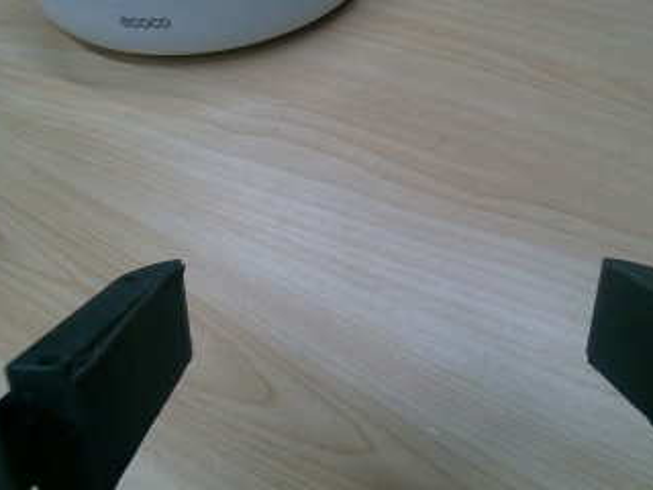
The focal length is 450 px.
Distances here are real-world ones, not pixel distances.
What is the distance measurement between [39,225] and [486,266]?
20.6 centimetres

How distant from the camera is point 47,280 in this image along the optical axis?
0.197 metres

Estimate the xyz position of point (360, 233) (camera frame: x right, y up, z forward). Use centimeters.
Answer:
(1.5, 0.5, 19.8)

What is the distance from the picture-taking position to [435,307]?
176 millimetres

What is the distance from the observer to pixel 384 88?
0.825 ft

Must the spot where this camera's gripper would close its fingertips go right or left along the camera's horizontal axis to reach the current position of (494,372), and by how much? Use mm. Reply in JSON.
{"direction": "right", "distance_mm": 48}

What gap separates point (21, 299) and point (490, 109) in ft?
0.797

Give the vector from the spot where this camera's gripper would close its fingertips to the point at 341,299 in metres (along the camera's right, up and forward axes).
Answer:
(-0.007, -0.016, 0.069)

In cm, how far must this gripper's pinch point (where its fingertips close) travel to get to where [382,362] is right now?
6.6

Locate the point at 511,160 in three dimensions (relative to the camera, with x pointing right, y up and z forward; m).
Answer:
(0.091, 0.042, 0.215)

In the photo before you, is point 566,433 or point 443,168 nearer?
point 566,433

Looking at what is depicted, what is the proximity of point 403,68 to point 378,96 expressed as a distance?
0.029 meters

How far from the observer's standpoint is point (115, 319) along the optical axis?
6.9 cm

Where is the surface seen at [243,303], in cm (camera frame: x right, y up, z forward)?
(-3.4, -2.4, 18.3)

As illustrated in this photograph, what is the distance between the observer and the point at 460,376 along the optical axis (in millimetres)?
160

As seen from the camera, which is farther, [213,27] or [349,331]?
[213,27]

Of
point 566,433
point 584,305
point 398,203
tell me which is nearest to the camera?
point 566,433

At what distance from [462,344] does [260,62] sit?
206 mm

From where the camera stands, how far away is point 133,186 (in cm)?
22.4

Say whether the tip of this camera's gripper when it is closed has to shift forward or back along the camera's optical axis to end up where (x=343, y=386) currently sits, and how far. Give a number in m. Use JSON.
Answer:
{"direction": "forward", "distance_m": 0.050}

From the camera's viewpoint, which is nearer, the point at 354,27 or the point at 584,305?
the point at 584,305

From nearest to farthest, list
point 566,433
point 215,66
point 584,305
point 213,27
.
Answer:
point 566,433 → point 584,305 → point 213,27 → point 215,66

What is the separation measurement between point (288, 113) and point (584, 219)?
158 mm

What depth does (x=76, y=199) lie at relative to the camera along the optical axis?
8.74 inches

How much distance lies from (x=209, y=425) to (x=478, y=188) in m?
0.153

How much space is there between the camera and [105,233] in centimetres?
20.9

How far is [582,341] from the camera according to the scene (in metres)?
0.163
